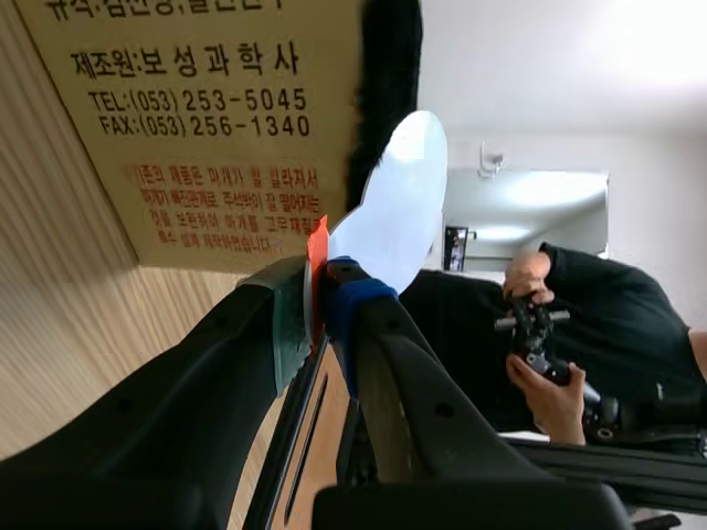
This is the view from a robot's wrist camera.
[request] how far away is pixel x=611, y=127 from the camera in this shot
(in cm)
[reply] It's roughly 219.3 cm from the lens.
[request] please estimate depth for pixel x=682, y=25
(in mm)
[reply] That's 1430 mm.
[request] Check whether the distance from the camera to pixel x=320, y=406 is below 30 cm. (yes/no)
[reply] No.
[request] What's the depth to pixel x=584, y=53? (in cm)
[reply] Roughly 162.7 cm from the viewpoint.
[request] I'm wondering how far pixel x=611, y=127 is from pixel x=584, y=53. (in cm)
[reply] Approximately 71.9 cm.
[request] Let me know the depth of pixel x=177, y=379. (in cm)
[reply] It's roughly 7.0 cm from the lens.
